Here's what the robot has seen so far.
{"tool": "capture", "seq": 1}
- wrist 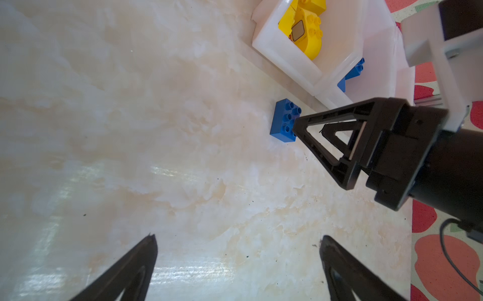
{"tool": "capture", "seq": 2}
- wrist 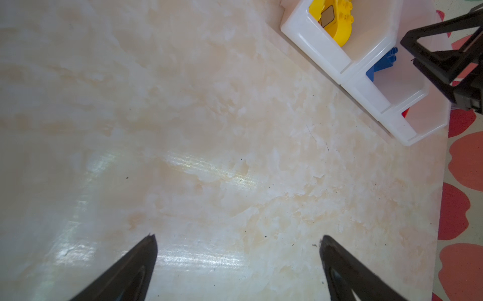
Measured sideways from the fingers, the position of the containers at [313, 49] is 96 millimeters right.
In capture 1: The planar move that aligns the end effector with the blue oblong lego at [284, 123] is 65 millimeters right and 13 millimeters up.
